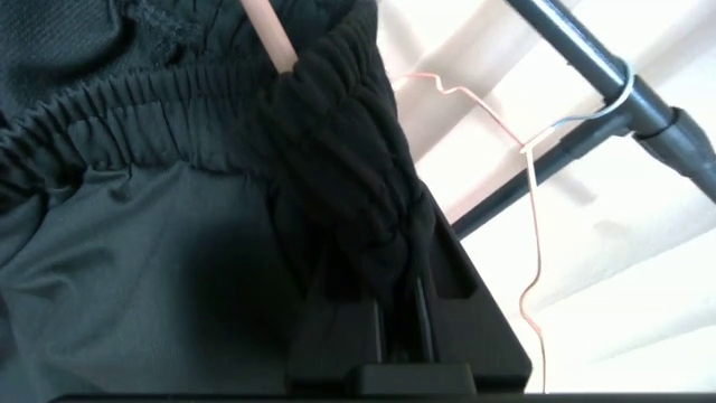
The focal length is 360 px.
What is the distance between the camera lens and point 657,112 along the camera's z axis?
1.081 feet

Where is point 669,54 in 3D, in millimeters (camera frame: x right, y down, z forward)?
(374, -176, 421)

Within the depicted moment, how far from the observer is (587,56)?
327 mm

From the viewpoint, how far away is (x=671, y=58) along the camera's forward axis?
42.3cm

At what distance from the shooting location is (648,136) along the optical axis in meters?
0.343

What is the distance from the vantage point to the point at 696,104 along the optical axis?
0.438 meters

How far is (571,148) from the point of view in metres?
0.358

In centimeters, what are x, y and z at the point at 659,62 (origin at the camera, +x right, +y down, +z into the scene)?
(36.8, -17.0, 42.9)

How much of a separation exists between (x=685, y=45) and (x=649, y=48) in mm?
34

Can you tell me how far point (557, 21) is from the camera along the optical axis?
32.3 cm

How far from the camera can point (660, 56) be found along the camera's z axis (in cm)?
42.5

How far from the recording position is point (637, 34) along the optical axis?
0.422 m

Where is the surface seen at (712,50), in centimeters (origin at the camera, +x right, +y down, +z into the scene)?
(40.9, -17.3, 40.6)
